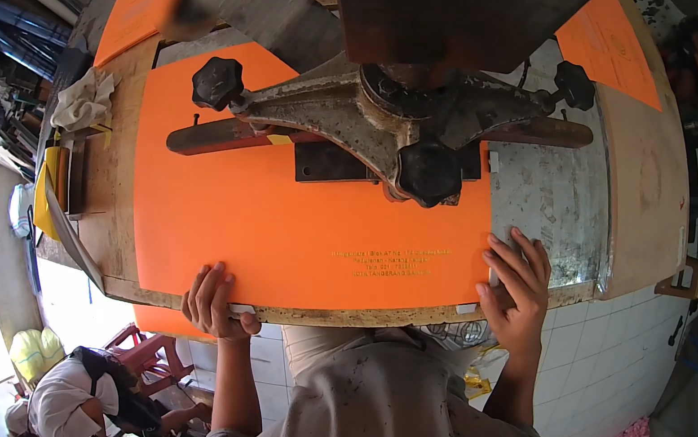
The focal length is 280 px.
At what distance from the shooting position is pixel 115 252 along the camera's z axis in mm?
343

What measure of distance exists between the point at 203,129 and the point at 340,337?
1.572ft

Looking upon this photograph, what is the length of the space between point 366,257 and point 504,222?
18.1 cm

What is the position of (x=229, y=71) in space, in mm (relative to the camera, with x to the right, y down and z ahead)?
(-69, -85, 133)

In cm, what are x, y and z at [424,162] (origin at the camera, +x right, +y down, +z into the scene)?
(3.6, -2.7, 12.8)

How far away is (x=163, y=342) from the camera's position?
1041 mm

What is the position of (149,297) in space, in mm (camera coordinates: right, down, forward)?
(-317, 126, 342)

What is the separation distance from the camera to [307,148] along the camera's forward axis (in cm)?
28.1

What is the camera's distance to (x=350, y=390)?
0.315m

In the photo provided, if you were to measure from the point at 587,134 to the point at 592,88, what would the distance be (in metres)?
0.150

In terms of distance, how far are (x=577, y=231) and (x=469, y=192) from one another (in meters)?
0.198

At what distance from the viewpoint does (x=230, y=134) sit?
0.242 metres

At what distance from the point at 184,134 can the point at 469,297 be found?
383 millimetres

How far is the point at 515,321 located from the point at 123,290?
0.590 meters

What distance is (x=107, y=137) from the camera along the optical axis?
0.334m

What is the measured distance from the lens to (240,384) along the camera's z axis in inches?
14.68

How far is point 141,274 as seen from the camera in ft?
1.110

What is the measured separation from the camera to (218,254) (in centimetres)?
32.8
